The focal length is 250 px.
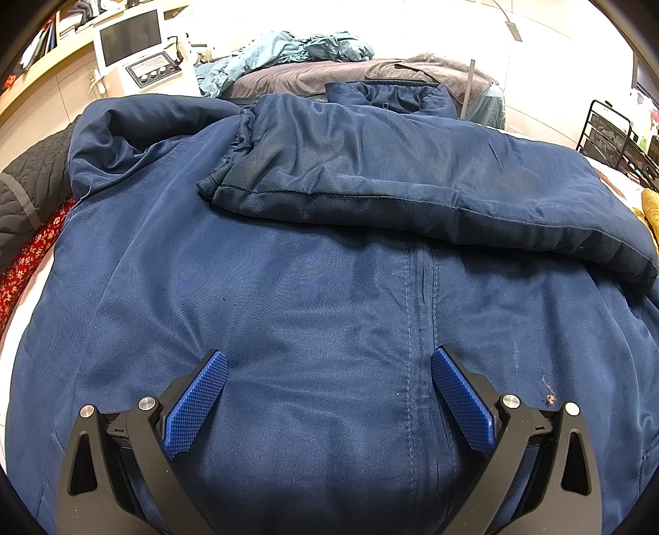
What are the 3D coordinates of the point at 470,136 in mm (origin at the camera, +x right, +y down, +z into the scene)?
(132, -131, 182)

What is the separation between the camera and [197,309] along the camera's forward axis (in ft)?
0.378

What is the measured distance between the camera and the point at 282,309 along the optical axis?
4.63 inches

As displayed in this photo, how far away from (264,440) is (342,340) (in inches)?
2.09

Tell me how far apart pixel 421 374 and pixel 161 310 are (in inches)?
4.99

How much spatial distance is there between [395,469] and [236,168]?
0.186 meters

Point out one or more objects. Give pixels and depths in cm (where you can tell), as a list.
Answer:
- large dark blue coat [329, 288]: 12.5 cm
- dark screen [136, 45]
- crumpled teal blanket [288, 49]

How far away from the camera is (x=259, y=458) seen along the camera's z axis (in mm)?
72

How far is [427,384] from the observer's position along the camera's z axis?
92mm

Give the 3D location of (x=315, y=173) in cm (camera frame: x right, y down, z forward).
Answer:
(-0.8, -6.1, 14.1)

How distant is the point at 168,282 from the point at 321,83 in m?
0.964

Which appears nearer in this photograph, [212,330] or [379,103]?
[212,330]

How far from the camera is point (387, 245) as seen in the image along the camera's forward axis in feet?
0.455

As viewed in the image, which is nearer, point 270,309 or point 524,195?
point 270,309

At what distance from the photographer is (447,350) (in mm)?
94

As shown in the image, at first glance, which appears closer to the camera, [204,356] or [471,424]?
[471,424]

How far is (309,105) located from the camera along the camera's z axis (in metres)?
0.186

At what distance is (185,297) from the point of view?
11.8 cm
